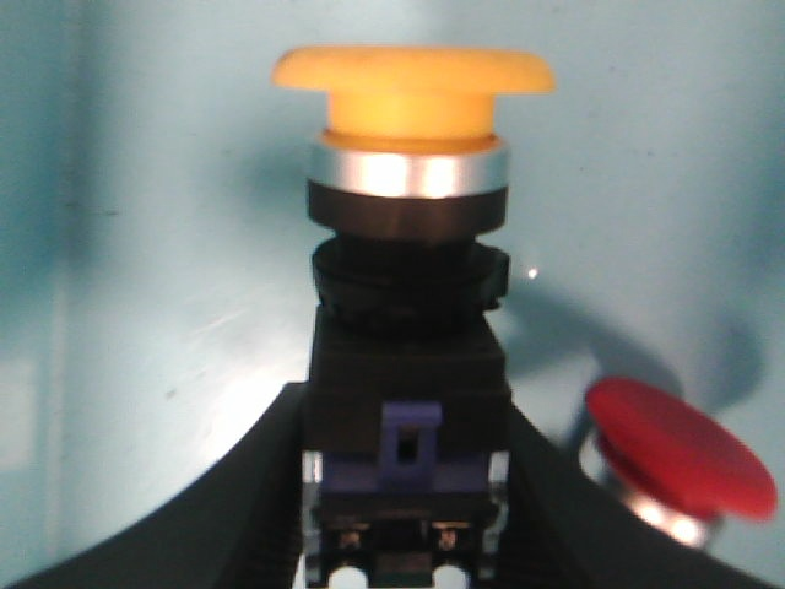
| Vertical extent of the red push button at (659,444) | 3.3 cm |
